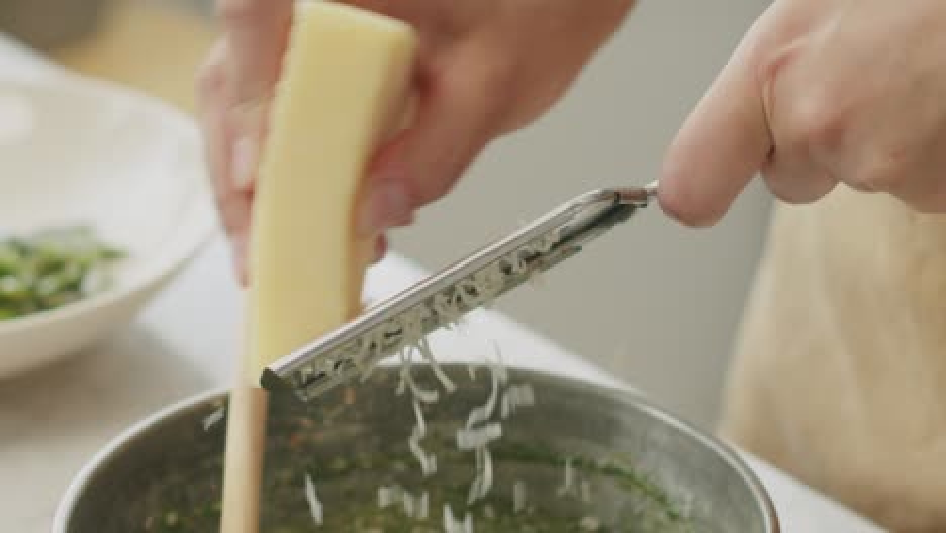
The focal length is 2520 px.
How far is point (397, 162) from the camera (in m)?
0.920
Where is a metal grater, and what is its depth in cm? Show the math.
Location: (451, 293)
Opposite edges: (265, 386), (653, 184)
Span in the image = √((653 - 265)² + (386 - 184)²) = 437 px
Real span ≈ 14.5 cm
Depth = focal length · real span / span in the image = 2520 · 14.5 / 437 = 83.6 cm
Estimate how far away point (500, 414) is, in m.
0.944
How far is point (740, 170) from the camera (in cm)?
84.1
